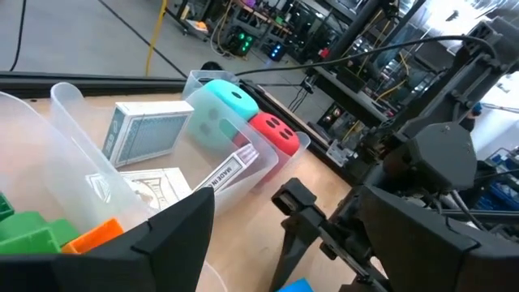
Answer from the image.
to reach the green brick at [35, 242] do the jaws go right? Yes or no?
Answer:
No
